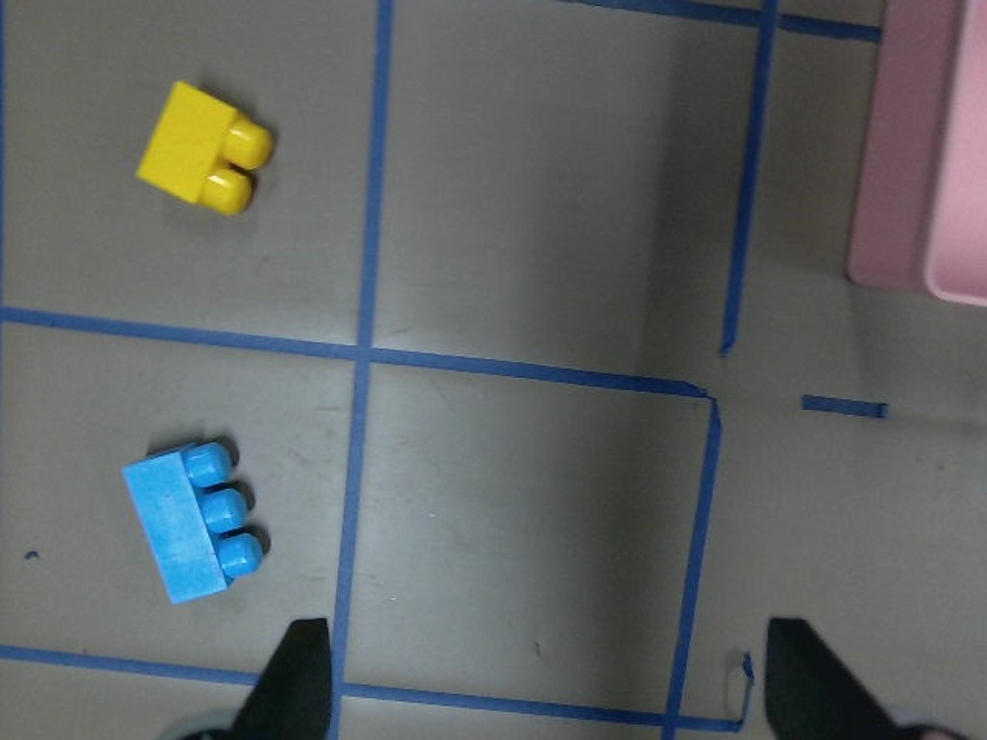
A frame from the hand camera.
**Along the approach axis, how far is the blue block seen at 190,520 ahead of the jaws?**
The blue block seen at 190,520: 28.7 centimeters.

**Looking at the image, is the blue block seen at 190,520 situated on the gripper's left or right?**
Looks like left.

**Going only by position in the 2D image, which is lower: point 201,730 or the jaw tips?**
In the 2D image, point 201,730 appears lower than the jaw tips.

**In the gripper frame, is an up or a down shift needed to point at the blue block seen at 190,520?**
It's down.

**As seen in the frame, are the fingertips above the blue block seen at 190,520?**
No.

